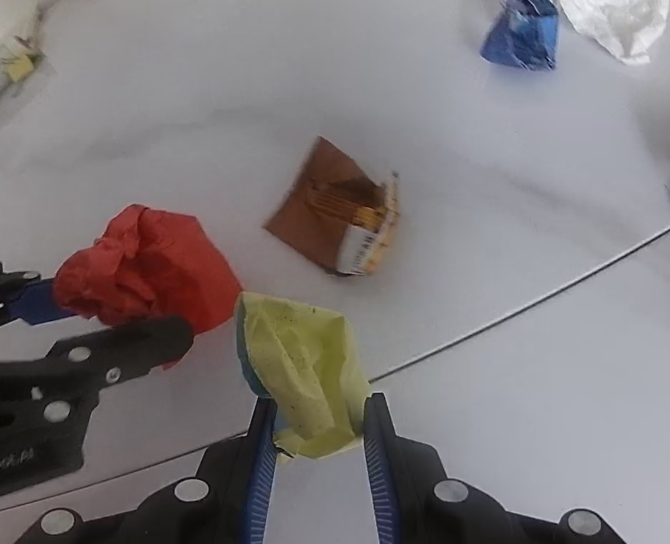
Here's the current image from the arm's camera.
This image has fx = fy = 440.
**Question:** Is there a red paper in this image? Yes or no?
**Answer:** yes

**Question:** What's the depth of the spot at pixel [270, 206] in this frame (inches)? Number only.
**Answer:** 8.7

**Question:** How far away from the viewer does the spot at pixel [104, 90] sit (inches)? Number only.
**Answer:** 13.2

